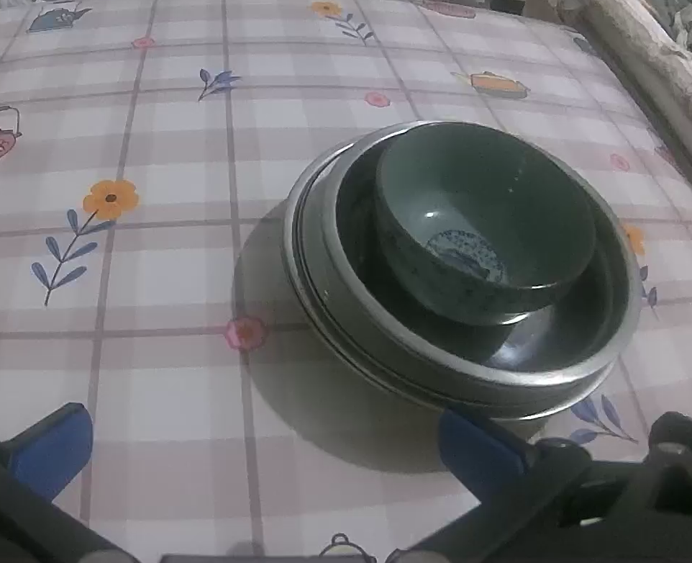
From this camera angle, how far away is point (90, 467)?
0.696ft

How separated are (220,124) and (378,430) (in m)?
0.25

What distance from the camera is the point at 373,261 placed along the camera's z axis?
0.26 metres

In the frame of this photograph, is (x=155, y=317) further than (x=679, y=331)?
No

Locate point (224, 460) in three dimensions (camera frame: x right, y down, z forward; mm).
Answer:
(-53, 81, 228)

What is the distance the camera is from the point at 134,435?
226mm

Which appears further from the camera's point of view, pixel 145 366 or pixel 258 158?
pixel 258 158

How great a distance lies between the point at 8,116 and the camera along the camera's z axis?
35.4 centimetres

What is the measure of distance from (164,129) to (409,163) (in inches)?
7.40

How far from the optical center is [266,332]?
274mm

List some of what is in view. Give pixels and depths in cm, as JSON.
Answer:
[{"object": "green bowl", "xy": [483, 230], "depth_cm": 31.4}, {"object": "desk", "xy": [117, 296], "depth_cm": 27.1}, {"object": "dark plate", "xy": [577, 329], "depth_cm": 26.1}]

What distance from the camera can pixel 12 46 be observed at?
42.3cm

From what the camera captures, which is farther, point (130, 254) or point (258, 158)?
point (258, 158)

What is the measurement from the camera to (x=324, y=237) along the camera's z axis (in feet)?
0.81

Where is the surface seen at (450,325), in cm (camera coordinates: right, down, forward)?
(5.2, 2.2, 26.4)

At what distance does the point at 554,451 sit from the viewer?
0.10 m

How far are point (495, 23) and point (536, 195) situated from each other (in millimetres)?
410

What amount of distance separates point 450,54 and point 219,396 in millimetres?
422
